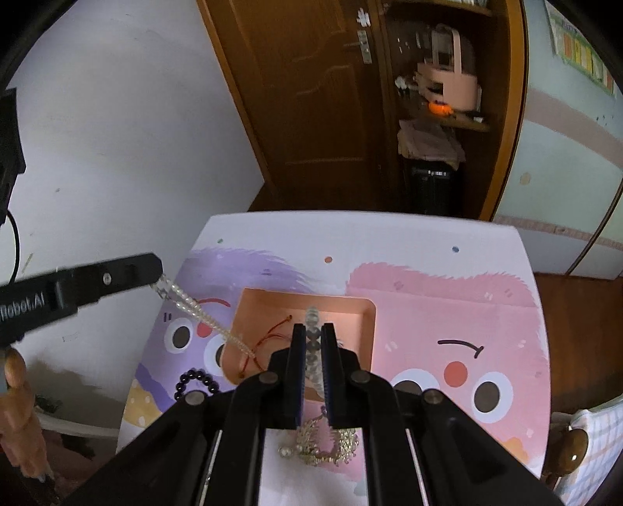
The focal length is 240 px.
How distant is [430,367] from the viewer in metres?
0.25

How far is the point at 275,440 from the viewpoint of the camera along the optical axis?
0.23 m

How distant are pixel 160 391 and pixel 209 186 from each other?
3.511 feet

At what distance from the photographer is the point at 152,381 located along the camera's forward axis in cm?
30.0

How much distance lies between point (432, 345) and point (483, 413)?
0.12 metres

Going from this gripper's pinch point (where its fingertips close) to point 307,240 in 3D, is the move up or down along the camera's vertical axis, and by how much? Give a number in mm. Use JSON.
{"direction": "up", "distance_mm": 84}

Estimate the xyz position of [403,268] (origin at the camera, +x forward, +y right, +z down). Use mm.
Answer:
(340, 138, 0)

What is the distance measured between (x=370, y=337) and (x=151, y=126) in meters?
1.06

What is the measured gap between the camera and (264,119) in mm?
1250

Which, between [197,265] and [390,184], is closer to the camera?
[197,265]

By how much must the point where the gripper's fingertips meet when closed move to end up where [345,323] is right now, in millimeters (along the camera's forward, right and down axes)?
(178, 43, 37)

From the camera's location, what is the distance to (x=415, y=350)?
26.7 cm

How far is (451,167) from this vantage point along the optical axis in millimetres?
863

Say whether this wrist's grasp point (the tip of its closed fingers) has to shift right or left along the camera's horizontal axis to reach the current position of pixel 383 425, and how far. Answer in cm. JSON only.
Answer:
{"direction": "right", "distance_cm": 1.9}

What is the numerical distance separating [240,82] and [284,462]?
63.39 inches

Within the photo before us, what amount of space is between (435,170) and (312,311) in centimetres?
101.6

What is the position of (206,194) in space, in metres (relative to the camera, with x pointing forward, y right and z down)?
(1.095, -0.540, -0.376)

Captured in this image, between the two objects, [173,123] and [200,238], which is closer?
[200,238]

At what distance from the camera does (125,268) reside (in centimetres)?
9.9

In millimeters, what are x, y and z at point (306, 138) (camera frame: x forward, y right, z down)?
(1324, -36, -803)

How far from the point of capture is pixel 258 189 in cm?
157.5

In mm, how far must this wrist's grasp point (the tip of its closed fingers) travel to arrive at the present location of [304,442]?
194

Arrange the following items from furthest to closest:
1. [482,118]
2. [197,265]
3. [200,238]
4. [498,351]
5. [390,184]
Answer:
[390,184] > [482,118] > [200,238] > [197,265] > [498,351]

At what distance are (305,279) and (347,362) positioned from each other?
10.77 inches

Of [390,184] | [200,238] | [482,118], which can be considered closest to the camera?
[200,238]

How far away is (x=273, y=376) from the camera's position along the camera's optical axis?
78 millimetres

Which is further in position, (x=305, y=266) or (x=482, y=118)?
(x=482, y=118)
